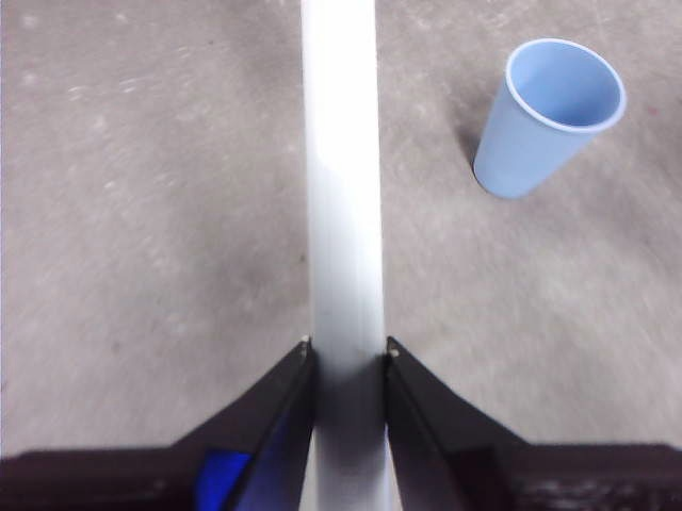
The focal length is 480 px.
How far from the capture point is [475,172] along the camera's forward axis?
0.423 meters

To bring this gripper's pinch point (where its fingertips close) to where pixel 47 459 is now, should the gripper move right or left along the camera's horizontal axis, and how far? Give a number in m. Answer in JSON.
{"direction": "left", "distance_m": 0.036}

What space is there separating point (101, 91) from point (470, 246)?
350 millimetres

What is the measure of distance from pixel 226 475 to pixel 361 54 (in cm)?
9.3

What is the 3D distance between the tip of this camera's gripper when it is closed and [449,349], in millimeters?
253

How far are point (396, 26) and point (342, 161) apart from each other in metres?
0.445

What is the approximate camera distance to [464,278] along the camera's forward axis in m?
0.387

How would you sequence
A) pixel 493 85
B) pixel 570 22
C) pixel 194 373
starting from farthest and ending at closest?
pixel 570 22
pixel 493 85
pixel 194 373

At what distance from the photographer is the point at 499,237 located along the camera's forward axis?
15.97 inches

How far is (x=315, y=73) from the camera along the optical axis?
11.5 cm

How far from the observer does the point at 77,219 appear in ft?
1.242

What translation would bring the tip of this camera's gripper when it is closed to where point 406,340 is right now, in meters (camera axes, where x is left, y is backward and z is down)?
(-0.042, -0.239, 0.033)

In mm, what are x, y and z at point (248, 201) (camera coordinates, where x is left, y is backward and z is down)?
(82, -398, -45)

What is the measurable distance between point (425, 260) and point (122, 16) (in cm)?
37.6

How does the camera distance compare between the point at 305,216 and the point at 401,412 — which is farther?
the point at 305,216

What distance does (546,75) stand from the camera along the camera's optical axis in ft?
1.224

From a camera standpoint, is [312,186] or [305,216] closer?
[312,186]

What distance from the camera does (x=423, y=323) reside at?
0.368 metres

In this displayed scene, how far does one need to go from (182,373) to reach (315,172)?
10.48 inches

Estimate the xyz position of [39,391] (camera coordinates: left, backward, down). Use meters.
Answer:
(0.207, -0.325, 0.090)

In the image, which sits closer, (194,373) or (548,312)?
(194,373)

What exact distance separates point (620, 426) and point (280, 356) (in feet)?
0.820

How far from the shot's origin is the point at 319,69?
11.5 centimetres

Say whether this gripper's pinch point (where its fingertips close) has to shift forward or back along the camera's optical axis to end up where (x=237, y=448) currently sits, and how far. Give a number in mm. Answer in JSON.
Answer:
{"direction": "back", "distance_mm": 46}

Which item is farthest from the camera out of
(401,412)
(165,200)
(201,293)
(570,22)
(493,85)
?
(570,22)

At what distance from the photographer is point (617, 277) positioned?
1.315 ft

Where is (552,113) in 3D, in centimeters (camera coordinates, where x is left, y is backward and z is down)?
(-16.5, -39.5, -11.6)
